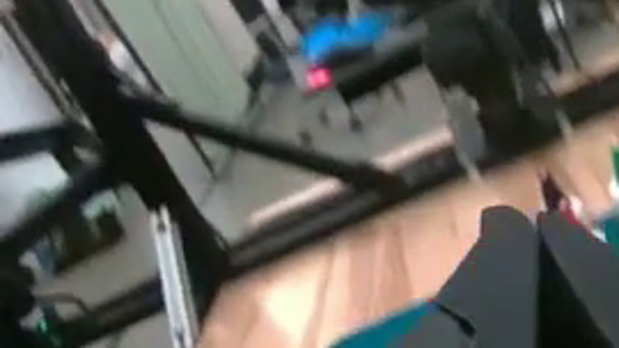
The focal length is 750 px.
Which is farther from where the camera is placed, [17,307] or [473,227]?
[17,307]

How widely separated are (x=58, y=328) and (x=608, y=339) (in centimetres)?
94.0

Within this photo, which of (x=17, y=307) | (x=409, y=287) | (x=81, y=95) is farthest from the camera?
(x=17, y=307)

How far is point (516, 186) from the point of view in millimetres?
705

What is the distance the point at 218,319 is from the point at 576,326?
0.74 m

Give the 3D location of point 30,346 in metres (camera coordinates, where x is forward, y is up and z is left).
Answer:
(0.927, -0.190, 0.303)

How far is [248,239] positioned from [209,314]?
0.11 m

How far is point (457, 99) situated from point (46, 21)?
1.366 ft

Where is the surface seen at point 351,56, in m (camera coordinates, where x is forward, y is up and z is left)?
(1.272, 0.202, -0.074)

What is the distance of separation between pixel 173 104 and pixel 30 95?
3954 mm

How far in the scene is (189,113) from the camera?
808mm

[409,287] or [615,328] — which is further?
[409,287]

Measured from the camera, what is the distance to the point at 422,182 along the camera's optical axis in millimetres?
805

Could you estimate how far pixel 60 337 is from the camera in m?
0.93

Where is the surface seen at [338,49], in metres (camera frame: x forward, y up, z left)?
(1.319, 0.221, -0.052)

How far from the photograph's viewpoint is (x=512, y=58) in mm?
742

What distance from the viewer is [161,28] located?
455.0 cm

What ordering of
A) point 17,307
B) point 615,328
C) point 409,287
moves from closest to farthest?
point 615,328
point 409,287
point 17,307

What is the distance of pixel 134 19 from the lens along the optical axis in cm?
450.9

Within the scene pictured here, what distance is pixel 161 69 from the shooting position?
4612 millimetres

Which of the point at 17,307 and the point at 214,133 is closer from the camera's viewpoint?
the point at 214,133

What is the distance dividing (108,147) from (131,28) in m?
3.88

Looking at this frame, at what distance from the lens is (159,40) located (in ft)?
14.97
